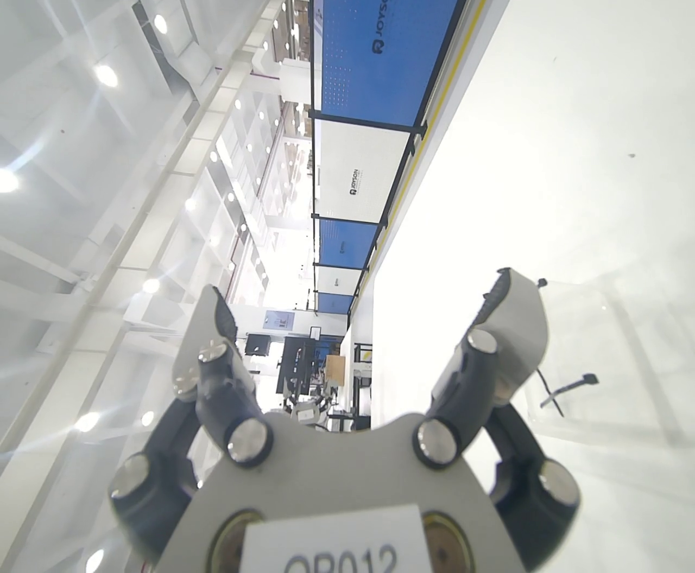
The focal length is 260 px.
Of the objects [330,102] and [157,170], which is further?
[157,170]

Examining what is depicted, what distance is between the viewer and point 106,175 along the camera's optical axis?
2.783 meters

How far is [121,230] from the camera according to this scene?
3.106m

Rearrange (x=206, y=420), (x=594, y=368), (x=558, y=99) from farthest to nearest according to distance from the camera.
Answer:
(x=558, y=99)
(x=594, y=368)
(x=206, y=420)

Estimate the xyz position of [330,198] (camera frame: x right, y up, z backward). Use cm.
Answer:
(-26.0, 96.2, -315.2)

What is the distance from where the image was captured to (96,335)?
107.64 inches

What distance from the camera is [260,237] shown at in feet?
17.338

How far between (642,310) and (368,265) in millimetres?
4212

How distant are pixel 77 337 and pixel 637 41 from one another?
422.6 cm

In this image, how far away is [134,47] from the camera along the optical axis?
276.4cm

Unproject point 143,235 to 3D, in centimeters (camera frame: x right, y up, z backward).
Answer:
(-284.8, 52.4, -329.7)

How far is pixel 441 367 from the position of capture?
364mm

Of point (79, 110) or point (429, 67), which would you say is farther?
point (79, 110)

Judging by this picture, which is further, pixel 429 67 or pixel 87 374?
pixel 87 374

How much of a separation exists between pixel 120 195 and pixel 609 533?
4.295 m

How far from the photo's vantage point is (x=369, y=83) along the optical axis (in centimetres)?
202.1

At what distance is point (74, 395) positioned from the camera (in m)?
2.515

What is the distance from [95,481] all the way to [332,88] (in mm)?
5007

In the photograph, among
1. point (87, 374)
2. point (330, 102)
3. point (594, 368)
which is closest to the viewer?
point (594, 368)

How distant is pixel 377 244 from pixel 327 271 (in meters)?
1.240

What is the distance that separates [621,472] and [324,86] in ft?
8.586

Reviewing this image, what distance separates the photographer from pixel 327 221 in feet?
11.555

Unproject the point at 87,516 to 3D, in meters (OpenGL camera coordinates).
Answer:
(-3.051, -2.805, -2.716)
